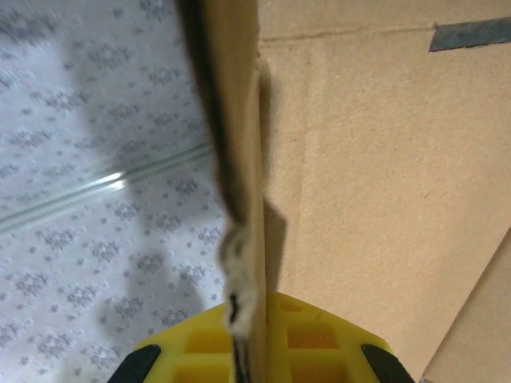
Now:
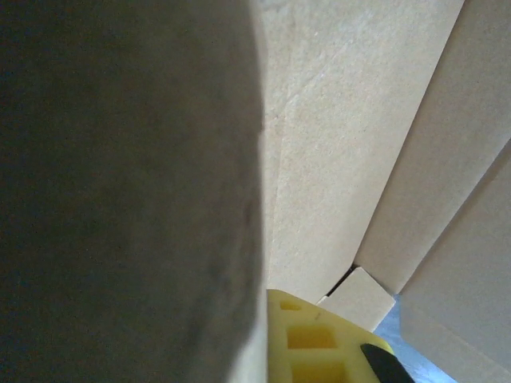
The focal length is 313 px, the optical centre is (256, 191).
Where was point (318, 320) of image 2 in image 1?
on the gripper
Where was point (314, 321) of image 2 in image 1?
on the gripper
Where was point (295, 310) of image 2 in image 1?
on the gripper
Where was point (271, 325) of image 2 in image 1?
on the gripper
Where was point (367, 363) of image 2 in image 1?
on the gripper
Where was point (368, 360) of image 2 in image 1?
on the gripper
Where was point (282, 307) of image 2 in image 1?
on the gripper
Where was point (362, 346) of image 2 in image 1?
on the gripper
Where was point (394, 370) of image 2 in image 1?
on the gripper
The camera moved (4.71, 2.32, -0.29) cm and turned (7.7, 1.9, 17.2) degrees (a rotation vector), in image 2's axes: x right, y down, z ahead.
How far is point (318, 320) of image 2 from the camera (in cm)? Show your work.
Same point in image 1: it moves with the camera, so can't triangulate
Depth by eye: about 7.3 cm
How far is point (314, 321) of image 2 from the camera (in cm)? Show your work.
Same point in image 1: it moves with the camera, so can't triangulate
Depth by eye: about 7.3 cm
